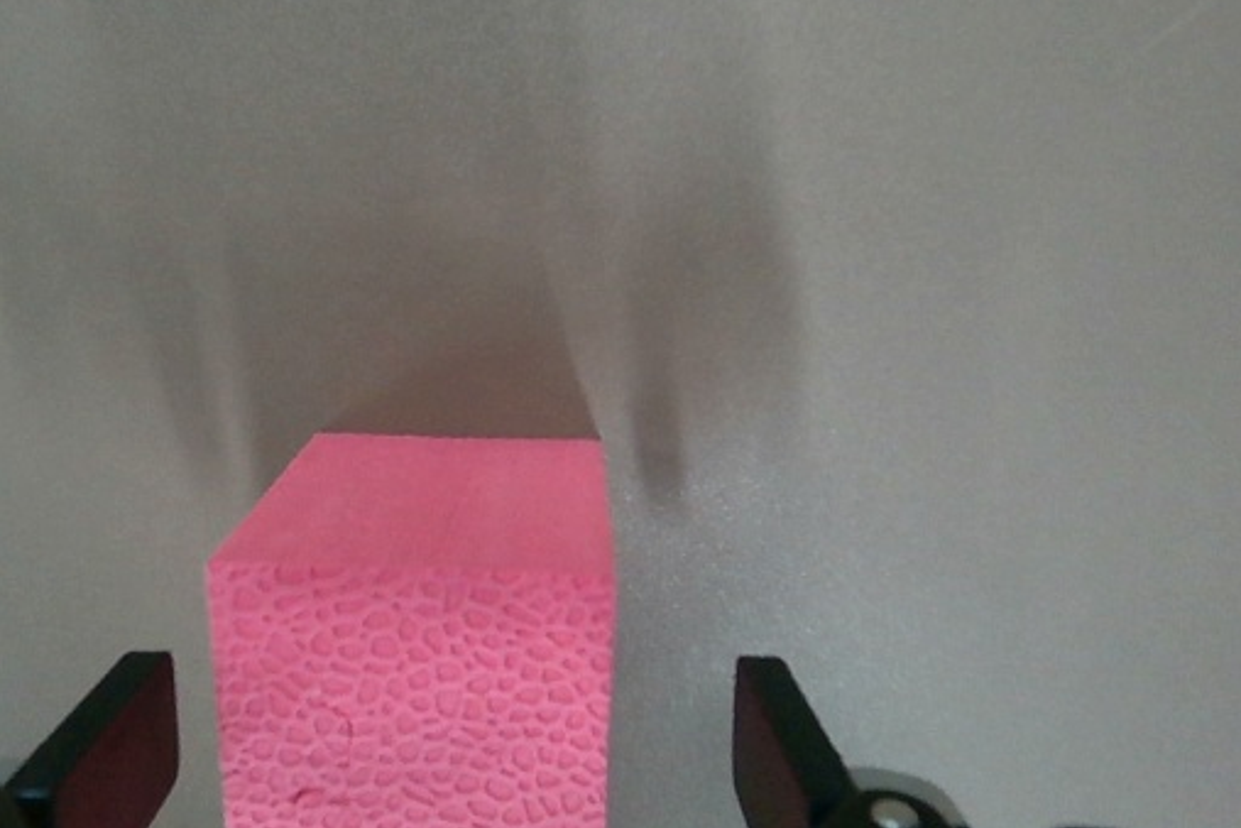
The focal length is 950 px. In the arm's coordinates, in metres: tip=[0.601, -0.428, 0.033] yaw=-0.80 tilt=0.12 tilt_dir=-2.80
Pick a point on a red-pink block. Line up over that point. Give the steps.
Red-pink block: at (414, 721)
Spot straight below the gripper: (454, 710)
Offset right in the picture ≈ -0.002 m
Offset up in the picture ≈ 0.012 m
Picture right, in the arm's axes = (cos(yaw), sin(yaw)) = (cos(-0.80), sin(-0.80)) = (0.697, -0.717)
Picture up, in the arm's axes = (-sin(yaw), cos(yaw)) = (0.717, 0.697)
Move = offset right × picture right + offset up × picture up = -0.002 × (0.697, -0.717) + 0.012 × (0.717, 0.697) = (0.007, 0.010) m
New position = tip + move = (0.601, -0.428) + (0.007, 0.010) = (0.608, -0.418) m
Length of the move = √(0.007² + 0.010²) = 0.012 m
Lined up already (within 0.02 m)? 0.012 < 0.02, so yes
